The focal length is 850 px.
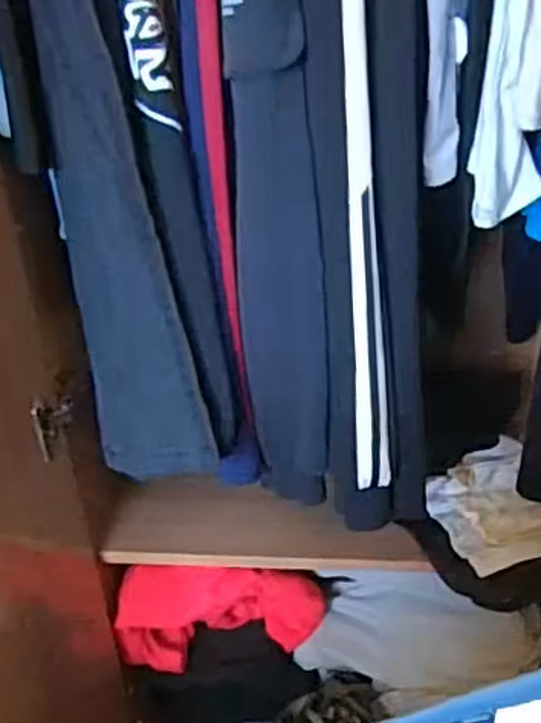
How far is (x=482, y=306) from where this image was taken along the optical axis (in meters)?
1.322

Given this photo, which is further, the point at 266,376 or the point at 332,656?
the point at 332,656

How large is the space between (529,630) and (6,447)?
71.0 centimetres

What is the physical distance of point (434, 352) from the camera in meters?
1.349

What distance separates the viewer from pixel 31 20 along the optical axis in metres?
0.793

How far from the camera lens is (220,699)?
47.27 inches

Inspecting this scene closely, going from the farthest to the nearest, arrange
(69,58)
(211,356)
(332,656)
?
(332,656) → (211,356) → (69,58)

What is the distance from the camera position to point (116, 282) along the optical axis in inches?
34.20

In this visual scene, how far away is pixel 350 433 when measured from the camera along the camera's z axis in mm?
893

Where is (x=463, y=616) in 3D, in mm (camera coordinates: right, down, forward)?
(271, 359, 1136)

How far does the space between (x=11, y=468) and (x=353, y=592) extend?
0.546 m

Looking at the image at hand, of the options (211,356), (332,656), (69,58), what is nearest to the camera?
(69,58)

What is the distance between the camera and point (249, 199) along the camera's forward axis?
84.6 cm

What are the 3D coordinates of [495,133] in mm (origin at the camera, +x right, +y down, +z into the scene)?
(225, -221, 863)

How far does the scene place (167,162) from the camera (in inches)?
32.16

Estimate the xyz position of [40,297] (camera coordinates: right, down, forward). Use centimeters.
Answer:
(-23.0, -5.9, 93.1)

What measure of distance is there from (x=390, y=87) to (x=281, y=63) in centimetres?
9.9

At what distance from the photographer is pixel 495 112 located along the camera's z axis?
2.803 feet

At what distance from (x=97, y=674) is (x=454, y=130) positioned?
0.789 meters

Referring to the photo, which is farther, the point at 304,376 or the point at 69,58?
the point at 304,376

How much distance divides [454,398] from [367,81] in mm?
703

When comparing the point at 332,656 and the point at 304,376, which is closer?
the point at 304,376
